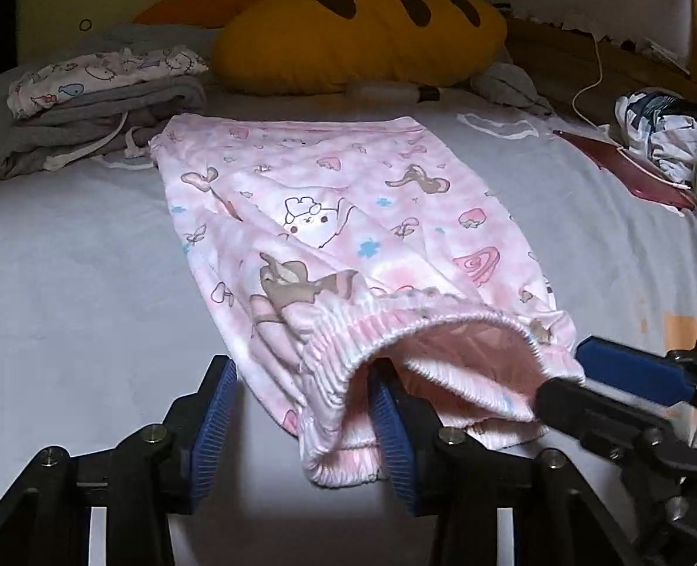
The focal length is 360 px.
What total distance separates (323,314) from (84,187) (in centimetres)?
27.8

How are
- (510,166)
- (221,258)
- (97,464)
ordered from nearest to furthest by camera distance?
(97,464) → (221,258) → (510,166)

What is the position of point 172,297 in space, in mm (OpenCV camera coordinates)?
(-87, 8, 163)

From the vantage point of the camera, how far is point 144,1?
2.173 feet

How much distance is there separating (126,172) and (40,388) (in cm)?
24.2

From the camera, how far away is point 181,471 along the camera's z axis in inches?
2.50

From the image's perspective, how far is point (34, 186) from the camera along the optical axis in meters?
0.252

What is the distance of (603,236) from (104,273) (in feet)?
1.239

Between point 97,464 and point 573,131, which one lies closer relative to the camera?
point 97,464

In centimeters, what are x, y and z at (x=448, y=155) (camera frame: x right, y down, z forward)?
(9.5, -11.6, 31.1)

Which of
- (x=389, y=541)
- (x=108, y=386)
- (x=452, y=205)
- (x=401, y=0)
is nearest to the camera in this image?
(x=389, y=541)

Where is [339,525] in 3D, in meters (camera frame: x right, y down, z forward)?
(0.000, 0.080, 0.099)

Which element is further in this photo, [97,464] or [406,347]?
[406,347]

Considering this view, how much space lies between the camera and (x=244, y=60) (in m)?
0.461

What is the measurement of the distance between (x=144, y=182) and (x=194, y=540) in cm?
27.3

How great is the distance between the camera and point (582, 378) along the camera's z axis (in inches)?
4.58

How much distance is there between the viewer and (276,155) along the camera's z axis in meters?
0.278

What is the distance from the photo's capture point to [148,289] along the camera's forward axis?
16.6cm

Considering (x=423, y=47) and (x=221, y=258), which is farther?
(x=423, y=47)

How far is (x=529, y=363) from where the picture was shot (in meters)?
0.116

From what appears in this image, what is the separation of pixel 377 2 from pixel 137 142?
49.1 cm

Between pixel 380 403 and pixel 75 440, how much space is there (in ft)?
0.375

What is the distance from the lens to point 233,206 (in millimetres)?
199
